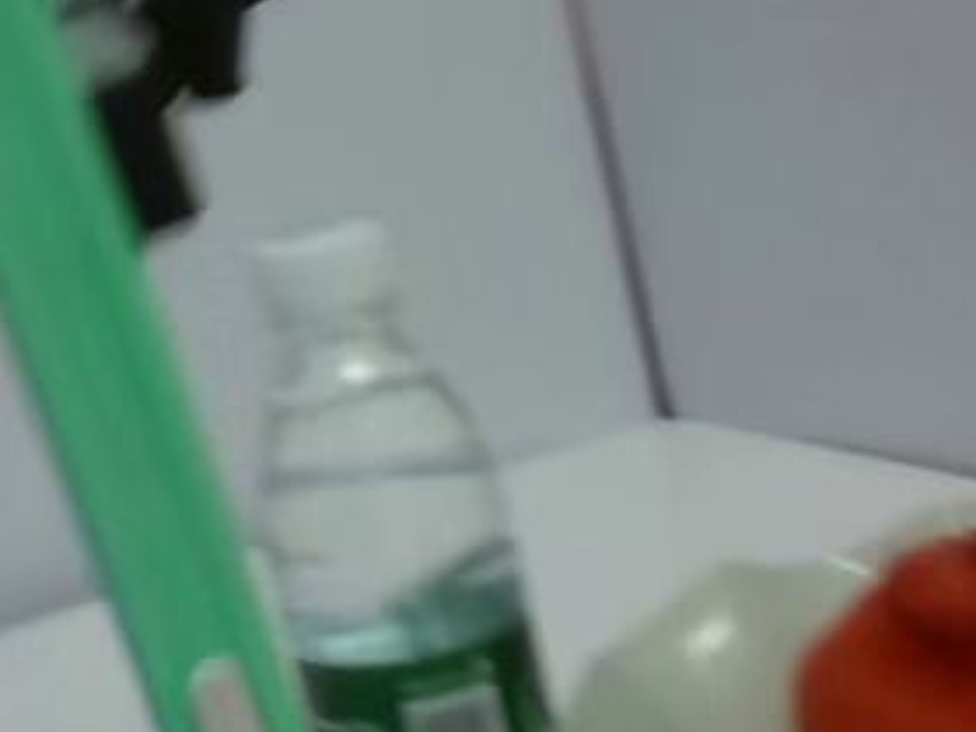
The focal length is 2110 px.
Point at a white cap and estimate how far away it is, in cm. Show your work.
Pixel: (320, 274)
Edges: (260, 286), (390, 258)
Size in pixels = sqrt((390 - 260)^2 + (286 - 258)^2) = 133 px
True size ≈ 3.1 cm
Depth = focal length * true size / size in pixels = 2110 * 3.1 / 133 = 49.2 cm
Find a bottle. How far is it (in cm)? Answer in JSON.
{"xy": [397, 572], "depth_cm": 48.6}
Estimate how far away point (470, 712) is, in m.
0.486
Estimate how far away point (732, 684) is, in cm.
54.3
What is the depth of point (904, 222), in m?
0.790
